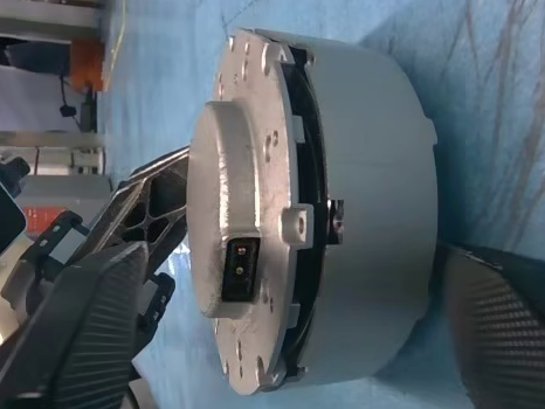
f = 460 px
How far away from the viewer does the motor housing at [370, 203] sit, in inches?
3.5 in
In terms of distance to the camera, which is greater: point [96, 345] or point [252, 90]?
point [252, 90]
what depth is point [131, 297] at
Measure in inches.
3.6 in
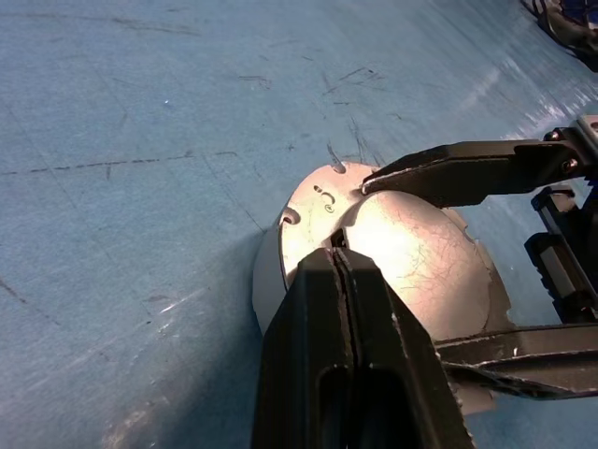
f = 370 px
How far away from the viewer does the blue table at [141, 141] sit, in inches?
5.9 in
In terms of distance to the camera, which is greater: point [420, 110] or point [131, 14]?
point [420, 110]
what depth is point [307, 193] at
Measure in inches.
4.9 in
